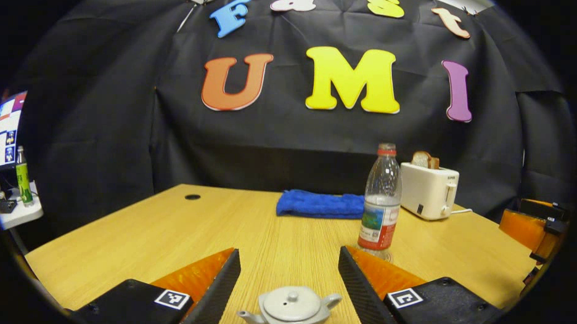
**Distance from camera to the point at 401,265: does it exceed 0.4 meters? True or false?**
False

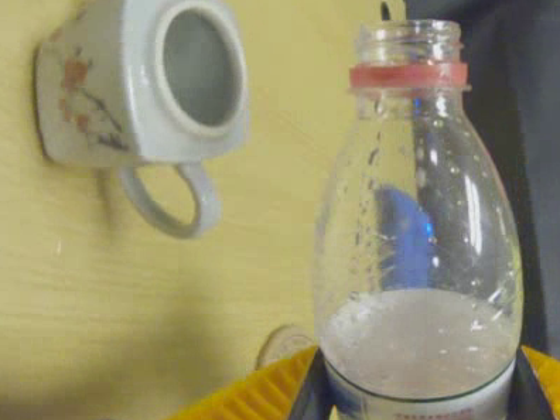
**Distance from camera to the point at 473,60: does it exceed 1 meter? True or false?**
False

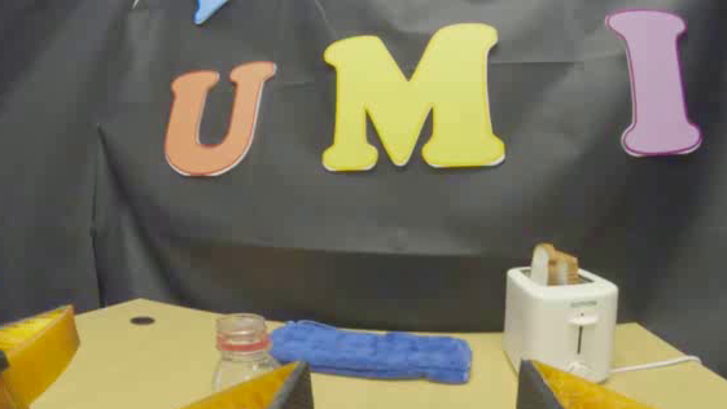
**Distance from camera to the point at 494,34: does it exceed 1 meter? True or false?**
False

